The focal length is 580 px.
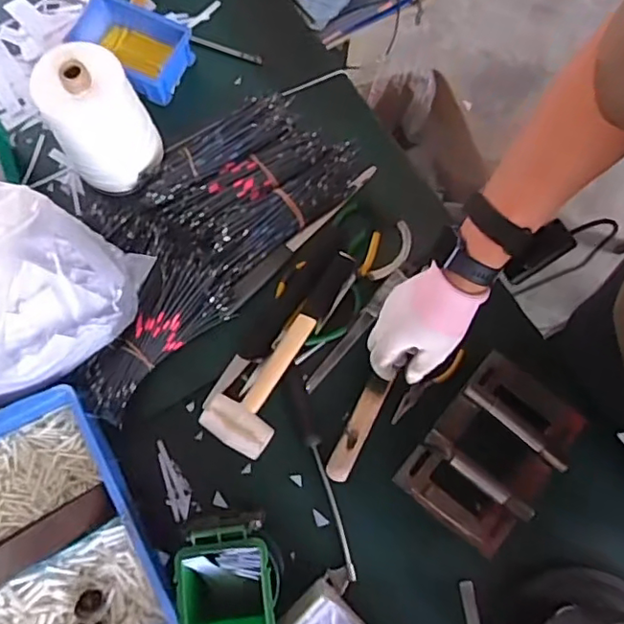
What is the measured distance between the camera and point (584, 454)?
0.719m

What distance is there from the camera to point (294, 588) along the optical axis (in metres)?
0.627

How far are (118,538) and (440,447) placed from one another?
35.7 cm

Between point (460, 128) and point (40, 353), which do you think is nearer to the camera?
point (40, 353)

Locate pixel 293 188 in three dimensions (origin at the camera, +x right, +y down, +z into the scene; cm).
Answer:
(-2.3, -15.5, 72.5)

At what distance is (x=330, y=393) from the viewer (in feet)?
2.277

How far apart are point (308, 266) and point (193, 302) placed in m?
0.149

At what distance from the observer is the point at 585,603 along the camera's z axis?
642 mm

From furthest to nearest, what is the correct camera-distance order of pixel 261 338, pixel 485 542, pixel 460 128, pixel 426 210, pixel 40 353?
pixel 460 128, pixel 426 210, pixel 261 338, pixel 485 542, pixel 40 353

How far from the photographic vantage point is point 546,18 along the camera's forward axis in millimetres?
1755

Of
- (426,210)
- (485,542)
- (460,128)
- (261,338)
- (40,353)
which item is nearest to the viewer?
(40,353)

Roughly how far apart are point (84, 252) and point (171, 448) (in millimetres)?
249

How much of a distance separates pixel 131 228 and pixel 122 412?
225 millimetres

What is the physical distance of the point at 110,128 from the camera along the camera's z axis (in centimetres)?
64.7

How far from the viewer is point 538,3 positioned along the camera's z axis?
1.765 meters

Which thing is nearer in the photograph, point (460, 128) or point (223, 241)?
point (223, 241)

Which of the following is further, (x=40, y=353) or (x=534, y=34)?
(x=534, y=34)

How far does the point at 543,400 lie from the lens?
27.03 inches

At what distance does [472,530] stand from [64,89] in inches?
25.38

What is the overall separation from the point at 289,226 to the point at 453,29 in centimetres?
137.6

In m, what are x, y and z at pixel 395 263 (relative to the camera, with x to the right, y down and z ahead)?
(0.105, -0.062, 0.728)

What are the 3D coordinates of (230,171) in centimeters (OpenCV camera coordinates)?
(-10.3, -17.9, 73.3)

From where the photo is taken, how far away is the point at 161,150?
0.739m
